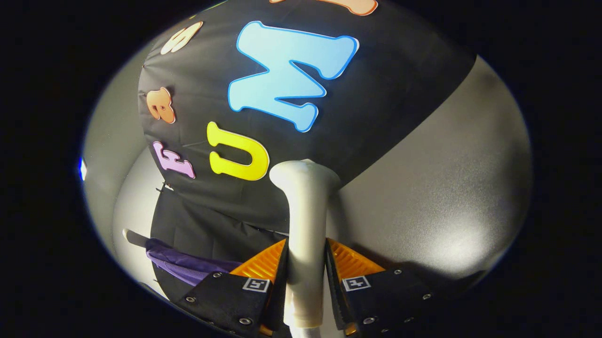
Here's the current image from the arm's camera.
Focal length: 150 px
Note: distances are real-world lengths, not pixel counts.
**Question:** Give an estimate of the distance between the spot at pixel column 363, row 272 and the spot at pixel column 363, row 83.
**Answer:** roughly 17.2in

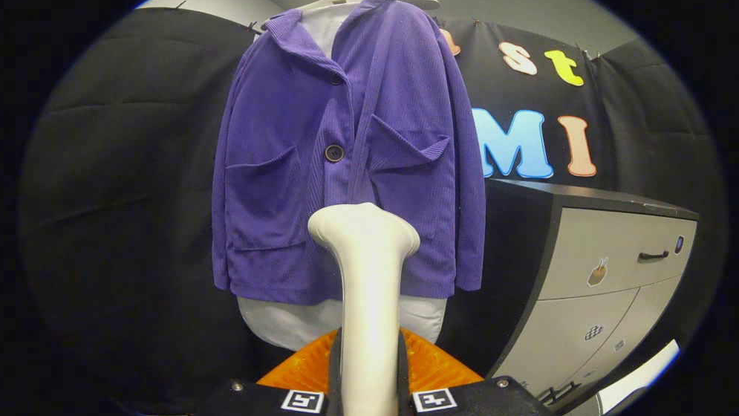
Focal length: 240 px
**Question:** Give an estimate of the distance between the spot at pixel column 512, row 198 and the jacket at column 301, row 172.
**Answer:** roughly 11.7in

